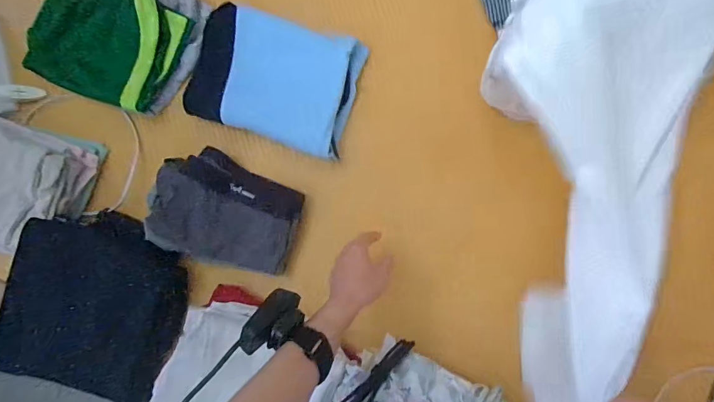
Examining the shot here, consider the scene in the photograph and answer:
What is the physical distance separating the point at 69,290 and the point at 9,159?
22.1 cm

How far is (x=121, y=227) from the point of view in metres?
0.760

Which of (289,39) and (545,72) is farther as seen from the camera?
(289,39)

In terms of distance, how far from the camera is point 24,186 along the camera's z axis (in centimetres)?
68.3

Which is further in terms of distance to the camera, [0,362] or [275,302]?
[0,362]

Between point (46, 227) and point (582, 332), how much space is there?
2.450 ft

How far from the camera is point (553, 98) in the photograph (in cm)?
48.0

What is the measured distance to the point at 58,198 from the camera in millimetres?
686

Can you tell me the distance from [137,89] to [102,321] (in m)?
0.398

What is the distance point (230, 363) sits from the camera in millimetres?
411

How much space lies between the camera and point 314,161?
0.683m

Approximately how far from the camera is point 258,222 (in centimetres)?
68.7

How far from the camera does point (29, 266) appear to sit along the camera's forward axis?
0.659 metres

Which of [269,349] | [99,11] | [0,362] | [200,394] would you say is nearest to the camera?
[200,394]

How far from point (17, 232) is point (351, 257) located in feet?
1.671

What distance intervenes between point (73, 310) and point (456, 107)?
68.8cm

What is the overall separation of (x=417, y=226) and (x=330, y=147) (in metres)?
0.178

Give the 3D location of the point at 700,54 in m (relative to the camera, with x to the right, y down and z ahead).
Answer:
(0.394, -0.168, 0.509)

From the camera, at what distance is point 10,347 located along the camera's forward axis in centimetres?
65.4

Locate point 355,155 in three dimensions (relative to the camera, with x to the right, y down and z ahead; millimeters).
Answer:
(-3, -68, 669)

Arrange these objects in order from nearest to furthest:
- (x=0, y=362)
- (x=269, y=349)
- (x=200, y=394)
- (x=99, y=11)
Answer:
(x=200, y=394) → (x=269, y=349) → (x=0, y=362) → (x=99, y=11)

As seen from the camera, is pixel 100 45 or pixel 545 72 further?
pixel 100 45

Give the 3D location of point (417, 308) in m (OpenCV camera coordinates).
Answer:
(0.091, 0.162, 0.665)
